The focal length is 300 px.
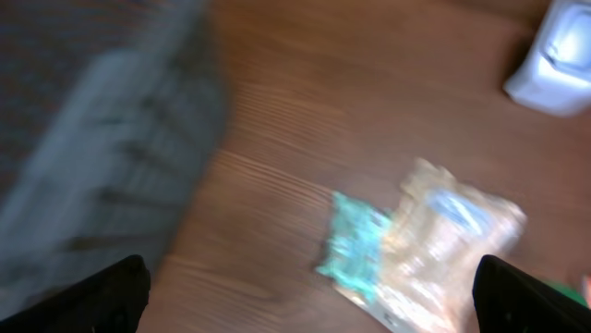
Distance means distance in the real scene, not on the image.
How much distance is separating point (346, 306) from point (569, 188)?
36.6 cm

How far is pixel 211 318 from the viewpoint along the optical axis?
0.399m

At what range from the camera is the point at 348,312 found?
39.8 centimetres

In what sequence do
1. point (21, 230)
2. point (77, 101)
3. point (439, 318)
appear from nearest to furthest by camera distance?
1. point (439, 318)
2. point (21, 230)
3. point (77, 101)

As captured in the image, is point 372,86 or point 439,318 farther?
point 372,86

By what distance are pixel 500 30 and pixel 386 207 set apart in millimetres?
356

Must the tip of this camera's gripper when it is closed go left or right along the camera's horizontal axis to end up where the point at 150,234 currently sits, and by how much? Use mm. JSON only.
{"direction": "left", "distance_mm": 158}

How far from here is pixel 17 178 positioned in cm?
40.4

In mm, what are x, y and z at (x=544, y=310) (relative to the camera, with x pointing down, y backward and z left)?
(31, -64, -53)

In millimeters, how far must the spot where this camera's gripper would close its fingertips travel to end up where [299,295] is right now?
339

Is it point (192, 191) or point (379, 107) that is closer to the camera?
point (192, 191)

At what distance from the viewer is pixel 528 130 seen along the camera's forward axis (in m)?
0.452

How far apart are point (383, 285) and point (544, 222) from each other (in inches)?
9.90

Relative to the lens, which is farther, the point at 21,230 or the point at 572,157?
the point at 572,157

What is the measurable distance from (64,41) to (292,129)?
0.327 m

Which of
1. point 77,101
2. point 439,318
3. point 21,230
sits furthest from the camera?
point 77,101

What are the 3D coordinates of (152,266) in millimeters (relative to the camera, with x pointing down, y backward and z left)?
(30, -90, 44)

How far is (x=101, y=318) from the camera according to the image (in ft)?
0.228

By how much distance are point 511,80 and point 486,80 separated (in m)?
0.033

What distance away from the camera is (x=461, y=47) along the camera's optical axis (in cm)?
48.4

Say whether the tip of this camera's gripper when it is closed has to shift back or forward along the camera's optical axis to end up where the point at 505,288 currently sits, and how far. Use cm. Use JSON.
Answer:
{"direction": "back", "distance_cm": 1.8}

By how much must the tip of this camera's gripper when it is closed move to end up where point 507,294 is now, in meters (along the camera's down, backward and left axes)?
(-0.001, 0.019, -0.055)

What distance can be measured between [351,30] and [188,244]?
416 mm

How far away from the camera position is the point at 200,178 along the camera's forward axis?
0.433m

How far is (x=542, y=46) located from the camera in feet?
1.325

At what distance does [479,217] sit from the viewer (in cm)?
38.4

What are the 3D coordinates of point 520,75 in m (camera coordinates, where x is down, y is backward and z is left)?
(-0.134, -0.431, -0.324)
